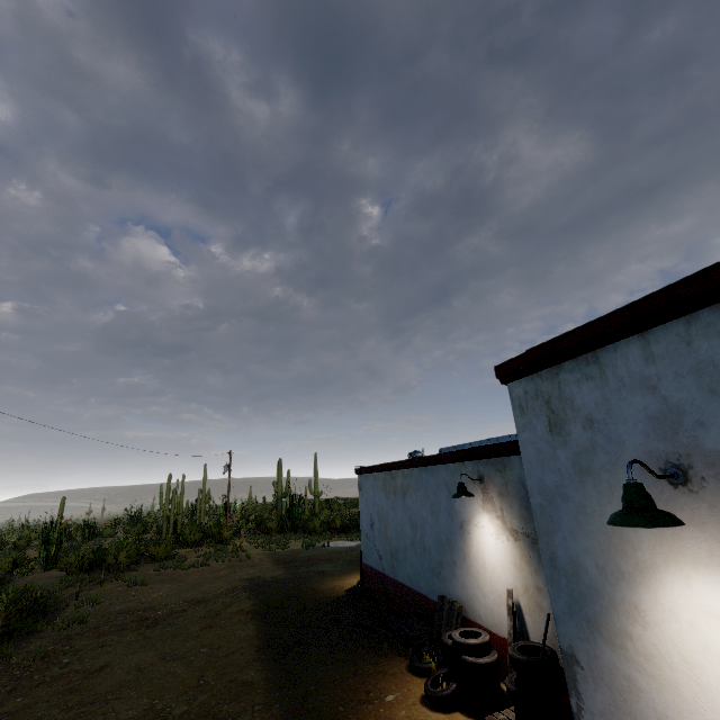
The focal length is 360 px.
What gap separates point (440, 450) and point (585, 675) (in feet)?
36.5

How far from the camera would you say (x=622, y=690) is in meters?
3.16

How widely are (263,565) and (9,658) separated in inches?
490

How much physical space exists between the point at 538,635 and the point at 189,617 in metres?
11.1

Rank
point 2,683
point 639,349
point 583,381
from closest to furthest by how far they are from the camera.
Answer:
point 639,349 → point 583,381 → point 2,683

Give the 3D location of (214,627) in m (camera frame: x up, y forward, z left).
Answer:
(-7.82, 10.53, 4.26)

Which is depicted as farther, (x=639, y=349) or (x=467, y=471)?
(x=467, y=471)

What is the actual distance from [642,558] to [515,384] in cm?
207

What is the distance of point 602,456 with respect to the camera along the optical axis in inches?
135

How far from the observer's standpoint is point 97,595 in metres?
16.4

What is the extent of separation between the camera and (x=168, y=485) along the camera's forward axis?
1686 inches

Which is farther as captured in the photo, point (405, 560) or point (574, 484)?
point (405, 560)

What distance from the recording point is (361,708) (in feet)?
20.7

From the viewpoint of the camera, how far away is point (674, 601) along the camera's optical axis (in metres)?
2.83

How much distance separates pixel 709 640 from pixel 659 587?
378mm

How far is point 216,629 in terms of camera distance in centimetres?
1034

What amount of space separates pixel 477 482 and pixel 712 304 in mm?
5758

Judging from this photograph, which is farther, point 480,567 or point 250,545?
point 250,545

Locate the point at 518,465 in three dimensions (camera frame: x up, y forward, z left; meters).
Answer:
(-1.91, 6.55, -2.88)

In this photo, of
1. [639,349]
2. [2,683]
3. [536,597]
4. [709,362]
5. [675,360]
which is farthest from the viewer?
[2,683]

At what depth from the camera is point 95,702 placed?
707 cm

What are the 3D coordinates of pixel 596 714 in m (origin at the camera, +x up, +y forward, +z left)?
(-3.32, 3.36, -2.21)

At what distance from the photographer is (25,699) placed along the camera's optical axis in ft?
25.0
